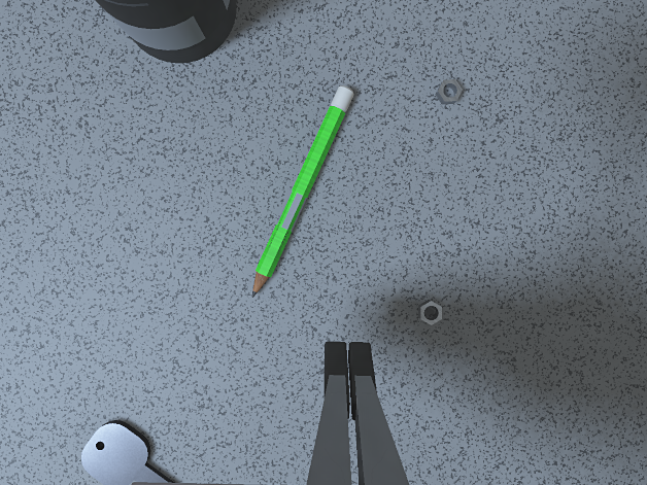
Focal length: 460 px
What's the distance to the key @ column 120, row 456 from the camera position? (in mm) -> Approx. 208 millimeters
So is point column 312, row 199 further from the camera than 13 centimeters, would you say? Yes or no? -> Yes
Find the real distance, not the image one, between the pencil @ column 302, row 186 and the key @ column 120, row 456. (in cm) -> Approx. 14.6 centimeters
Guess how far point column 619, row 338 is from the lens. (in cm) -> Approx. 21.5 centimeters
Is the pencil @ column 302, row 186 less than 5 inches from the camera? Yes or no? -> No
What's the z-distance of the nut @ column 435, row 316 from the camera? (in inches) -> Approx. 8.3 inches
